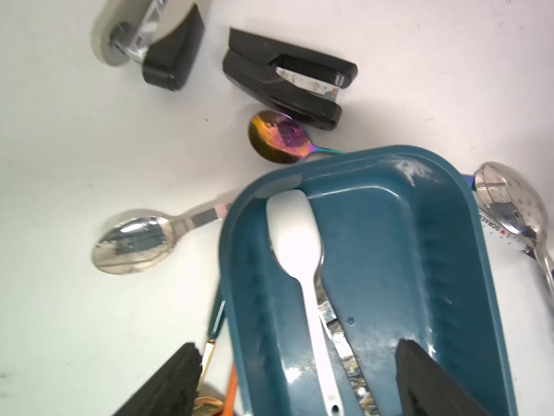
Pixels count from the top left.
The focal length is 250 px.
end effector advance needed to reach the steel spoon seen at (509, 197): 14 centimetres
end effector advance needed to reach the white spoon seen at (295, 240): 10 centimetres
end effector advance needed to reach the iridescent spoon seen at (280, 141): 14 centimetres
